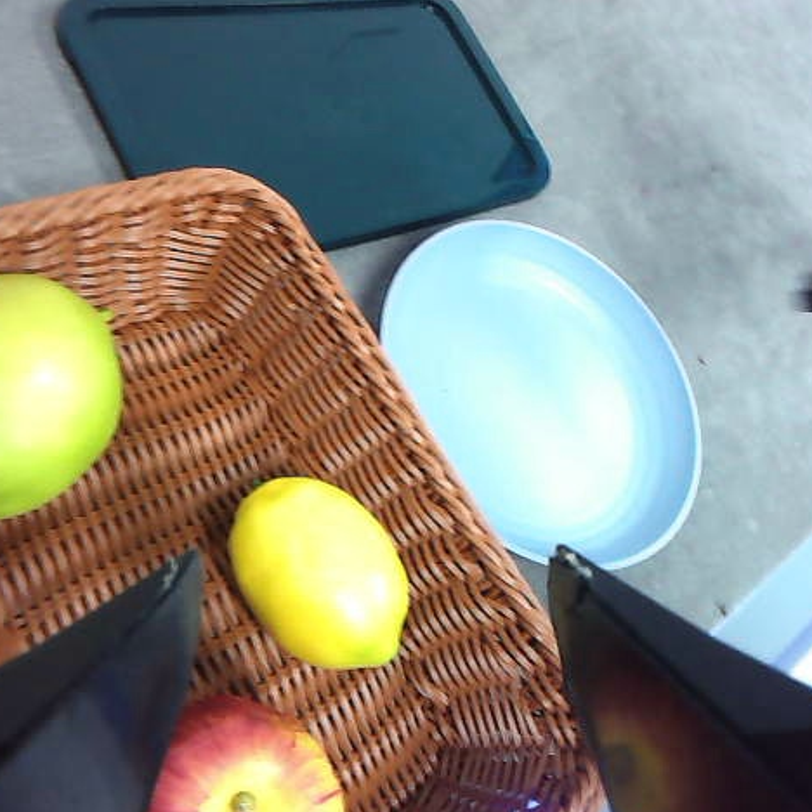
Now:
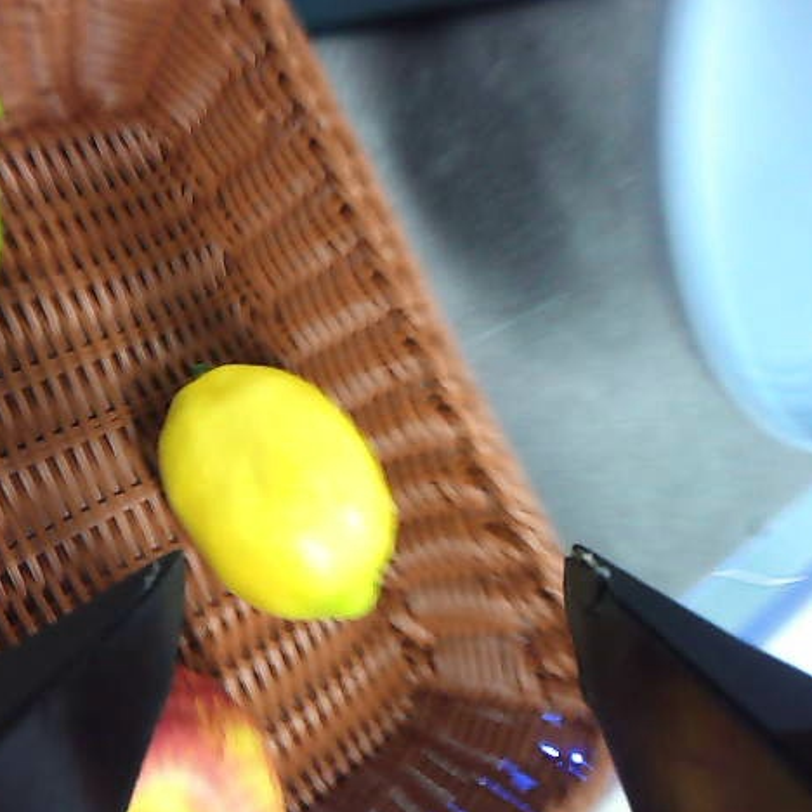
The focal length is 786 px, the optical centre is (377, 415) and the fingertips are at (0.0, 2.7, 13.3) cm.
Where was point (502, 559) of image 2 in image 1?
[499, 619]
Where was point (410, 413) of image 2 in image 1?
[417, 509]
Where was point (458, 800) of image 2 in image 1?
out of view
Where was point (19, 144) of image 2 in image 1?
[120, 339]
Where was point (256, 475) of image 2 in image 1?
[303, 553]
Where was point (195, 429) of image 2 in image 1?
[258, 522]
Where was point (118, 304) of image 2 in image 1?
[192, 447]
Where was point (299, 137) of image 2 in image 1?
[320, 317]
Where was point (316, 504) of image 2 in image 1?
[351, 571]
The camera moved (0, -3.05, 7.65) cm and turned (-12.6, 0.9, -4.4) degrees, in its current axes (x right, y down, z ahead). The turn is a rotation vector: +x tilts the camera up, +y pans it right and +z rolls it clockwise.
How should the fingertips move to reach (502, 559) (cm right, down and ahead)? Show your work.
In image 1: (499, 619)
Lens distortion: small
With the camera's turn undone = (499, 619) rotated by (12.6, -0.9, 4.4) degrees = (474, 450)
Shift in y = 450 - 559 = -109 px
Pixels from centre = 450 - 415 = 35 px
Depth = (focal length * move down - pixels from centre * move ahead) / shift = (786 * (-3.05) - 35 * 7.65) / (-109) = (-2397.3 - 267.75) / (-109) = -2665.05 / (-109) = 24.5 cm
Right of the camera = (x - centre x) * depth / focal length = (502 - 377) * 24.5 / 786 = 3.9 cm
Down from the camera = (y - centre y) * depth / focal length = (559 - 415) * 24.5 / 786 = 4.5 cm
Offset = (right, down, depth) - fingertips = (3.9, 4.5, 24.5) - (0.0, 2.7, 13.3) = (3.9, 1.8, 11.2) cm
Between the fingers? no
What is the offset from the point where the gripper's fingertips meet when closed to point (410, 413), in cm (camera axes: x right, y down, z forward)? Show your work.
In image 1: (417, 509)
Lens distortion: small
With the camera's turn undone = (417, 509) rotated by (12.6, -0.9, 4.4) degrees = (404, 338)
Shift in y = 338 - 413 = -75 px
Pixels from centre = 338 - 415 = -77 px
Depth = (focal length * move down - pixels from centre * move ahead) / shift = (786 * (-3.05) - (-77) * 7.65) / (-75) = (-2397.3 - (-589.05)) / (-75) = -1808.25 / (-75) = 24.1 cm
Right of the camera = (x - centre x) * depth / focal length = (410 - 377) * 24.1 / 786 = 1.0 cm
Down from the camera = (y - centre y) * depth / focal length = (413 - 415) * 24.1 / 786 = -0.1 cm
Offset = (right, down, depth) - fingertips = (1.0, -0.1, 24.1) - (0.0, 2.7, 13.3) = (1.0, -2.8, 10.8) cm
Between the fingers? no
